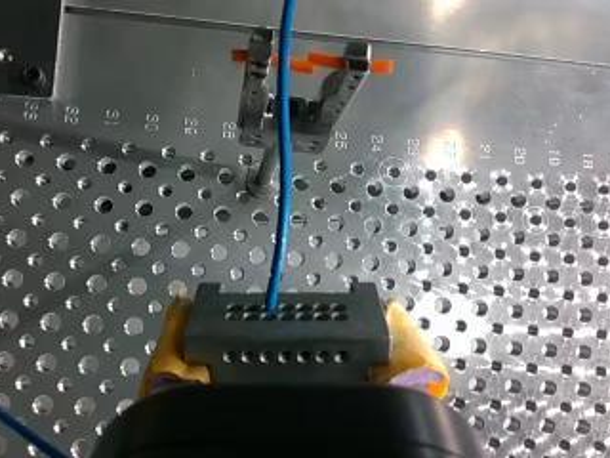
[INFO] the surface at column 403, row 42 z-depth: 32.2 centimeters
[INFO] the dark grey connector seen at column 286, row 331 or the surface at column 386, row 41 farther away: the surface at column 386, row 41
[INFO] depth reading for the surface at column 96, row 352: 27.9 centimeters
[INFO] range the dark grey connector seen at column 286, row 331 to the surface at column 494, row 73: 26.2 centimeters
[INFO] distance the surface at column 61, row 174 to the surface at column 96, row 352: 9.1 centimeters
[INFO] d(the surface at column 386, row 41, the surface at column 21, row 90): 19.2 centimeters
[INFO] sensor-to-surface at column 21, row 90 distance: 28.2 centimeters
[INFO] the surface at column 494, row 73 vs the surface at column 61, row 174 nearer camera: the surface at column 61, row 174
